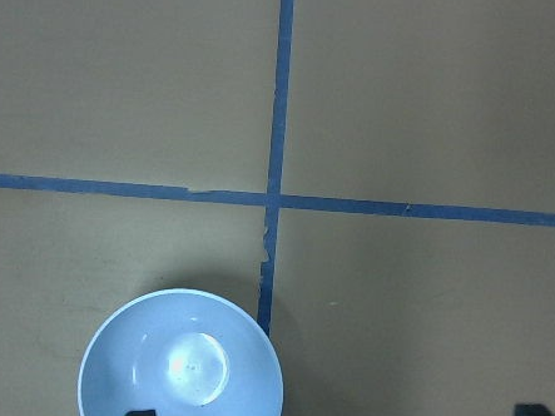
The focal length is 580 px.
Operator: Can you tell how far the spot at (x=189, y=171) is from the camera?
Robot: The camera is 0.439 metres from the spot at (x=189, y=171).
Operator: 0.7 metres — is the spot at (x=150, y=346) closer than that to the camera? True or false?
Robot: True
